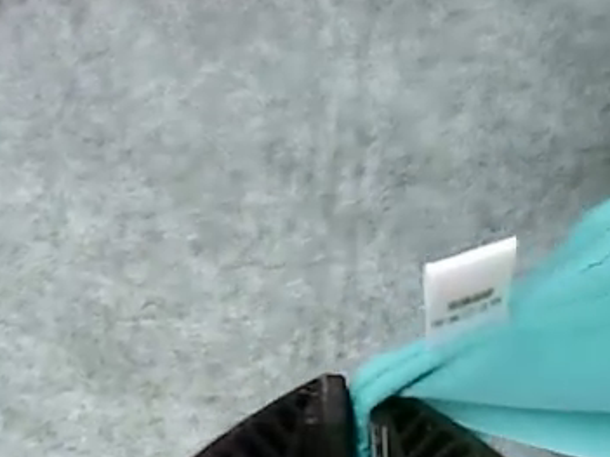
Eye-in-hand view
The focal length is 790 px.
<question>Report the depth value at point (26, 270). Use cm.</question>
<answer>approx. 23.5 centimeters</answer>
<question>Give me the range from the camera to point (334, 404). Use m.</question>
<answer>approx. 0.125 meters</answer>
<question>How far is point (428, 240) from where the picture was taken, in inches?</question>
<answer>approx. 8.3 inches</answer>
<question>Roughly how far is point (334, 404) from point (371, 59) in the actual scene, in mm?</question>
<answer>approx. 105 millimeters</answer>
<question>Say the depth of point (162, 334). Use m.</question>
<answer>approx. 0.232 meters</answer>
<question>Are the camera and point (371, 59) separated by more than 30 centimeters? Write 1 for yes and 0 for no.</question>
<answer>0</answer>
